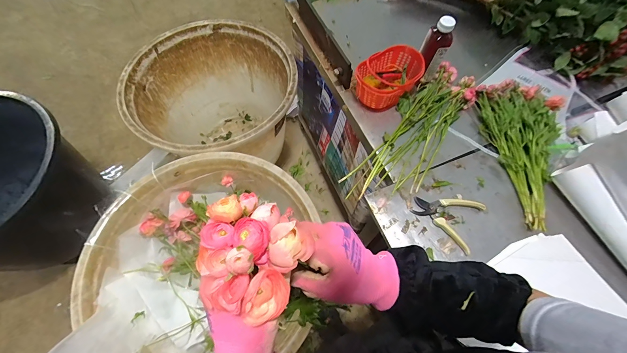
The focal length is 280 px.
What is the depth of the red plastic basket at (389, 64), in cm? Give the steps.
Opposite edges: (360, 102), (415, 48)
True size across the line of sight ≈ 23.1 cm
Size in pixels = sqrt((415 - 360)^2 + (102 - 48)^2) = 77 px
Depth = focal length * true size / size in pixels = 280 * 23.1 / 77 = 84.0 cm
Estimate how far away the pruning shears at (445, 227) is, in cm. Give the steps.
Opposite edges: (415, 196), (469, 255)
True size across the line of sight ≈ 19.4 cm
Size in pixels = sqrt((469 - 415)^2 + (255 - 196)^2) = 80 px
Depth = focal length * true size / size in pixels = 280 * 19.4 / 80 = 67.9 cm
